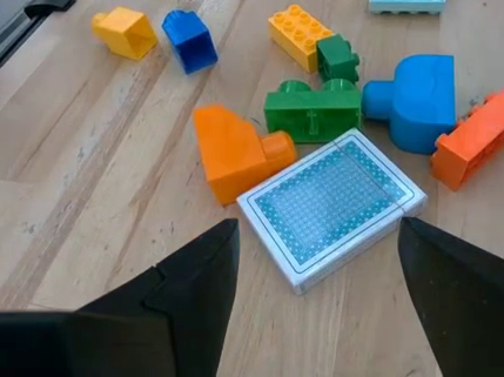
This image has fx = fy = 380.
How far away from the viewer does the card deck sit? [cm] Format: JSON
=> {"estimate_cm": 21.9}
width check, the card deck vs 20cm: is it wider
Format: JSON
=> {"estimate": false}
